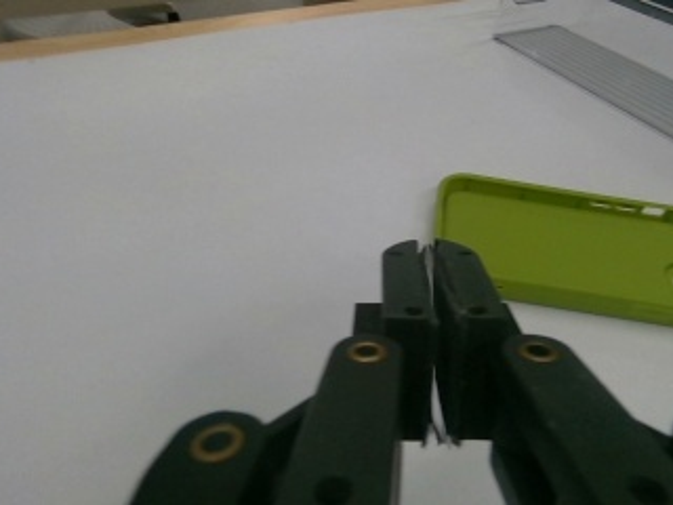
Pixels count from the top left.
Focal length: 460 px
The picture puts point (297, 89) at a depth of 34 cm.
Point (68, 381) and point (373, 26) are 39 cm apart.
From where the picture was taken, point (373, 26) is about 43 cm away.
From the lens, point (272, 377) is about 17 cm away.
